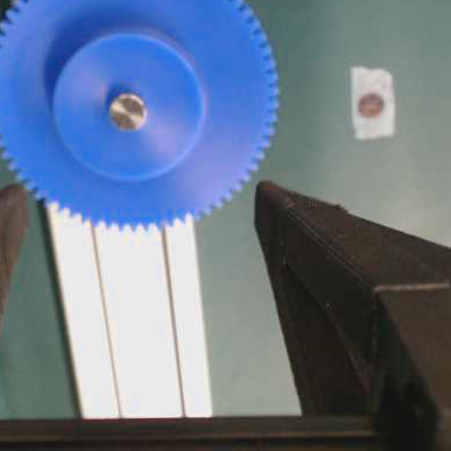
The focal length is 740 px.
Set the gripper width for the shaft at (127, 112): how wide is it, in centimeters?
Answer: The real-world width of the shaft at (127, 112) is close to 1.0 cm.
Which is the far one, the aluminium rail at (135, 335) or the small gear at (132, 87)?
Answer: In this photo, of the aluminium rail at (135, 335) and the small gear at (132, 87), the more distant one is the aluminium rail.
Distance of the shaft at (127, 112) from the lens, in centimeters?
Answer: Looking through the camera, the shaft at (127, 112) is about 21.1 cm away.
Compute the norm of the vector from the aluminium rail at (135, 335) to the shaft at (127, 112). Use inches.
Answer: Measured point to point, the aluminium rail at (135, 335) and the shaft at (127, 112) are 7.2 in apart.
